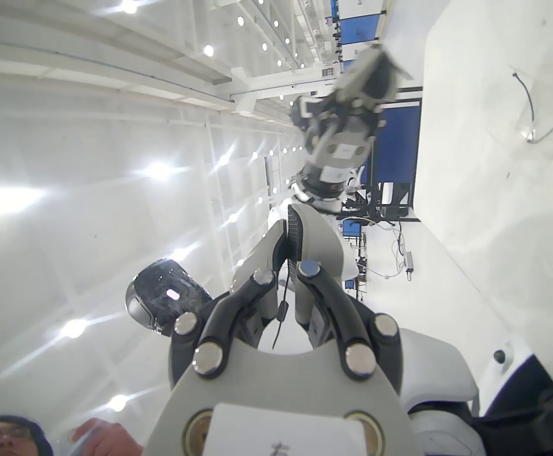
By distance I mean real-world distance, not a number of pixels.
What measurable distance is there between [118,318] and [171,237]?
5.325 ft

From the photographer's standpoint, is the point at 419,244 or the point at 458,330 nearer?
the point at 458,330

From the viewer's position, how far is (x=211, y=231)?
15.734 ft

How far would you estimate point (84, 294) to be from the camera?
2.96 m

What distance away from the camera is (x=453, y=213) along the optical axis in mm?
494

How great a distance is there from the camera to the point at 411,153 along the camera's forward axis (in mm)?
1515

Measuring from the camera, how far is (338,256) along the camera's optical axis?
0.10 meters

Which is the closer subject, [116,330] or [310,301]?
[310,301]

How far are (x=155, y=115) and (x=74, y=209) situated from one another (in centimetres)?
202.6

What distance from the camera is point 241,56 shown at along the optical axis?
479.6 centimetres

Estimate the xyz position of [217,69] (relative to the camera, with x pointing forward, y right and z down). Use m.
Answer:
(4.205, -1.378, -3.127)

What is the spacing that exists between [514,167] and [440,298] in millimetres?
1865

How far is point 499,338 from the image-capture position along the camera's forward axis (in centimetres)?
100.8

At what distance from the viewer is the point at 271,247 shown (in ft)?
0.34

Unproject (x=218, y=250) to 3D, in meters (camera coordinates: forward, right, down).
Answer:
(4.989, -1.529, 0.762)

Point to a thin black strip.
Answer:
(285, 282)

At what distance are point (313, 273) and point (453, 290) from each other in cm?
196.5

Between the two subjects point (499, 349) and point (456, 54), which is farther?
point (499, 349)
